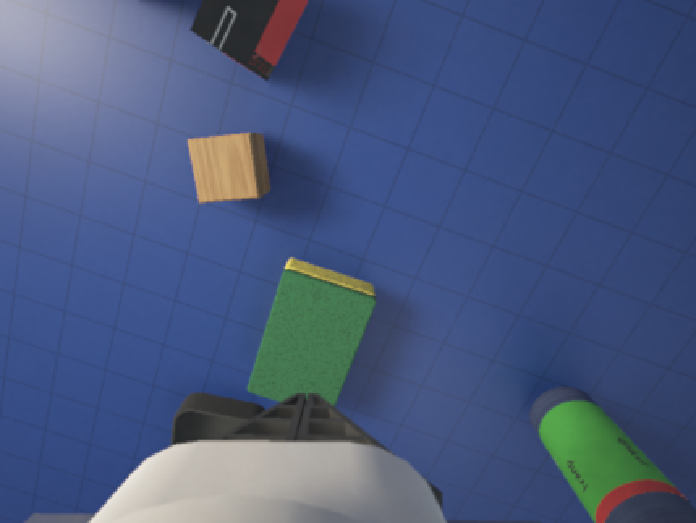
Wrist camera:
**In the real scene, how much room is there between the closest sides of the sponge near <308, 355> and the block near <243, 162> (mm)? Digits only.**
46

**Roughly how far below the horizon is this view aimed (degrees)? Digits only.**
72

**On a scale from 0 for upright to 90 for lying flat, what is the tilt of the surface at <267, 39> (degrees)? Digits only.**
25

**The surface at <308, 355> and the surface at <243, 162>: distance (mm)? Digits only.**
125

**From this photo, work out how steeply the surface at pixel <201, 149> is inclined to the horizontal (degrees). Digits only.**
0

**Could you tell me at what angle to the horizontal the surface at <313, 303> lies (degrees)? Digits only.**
0

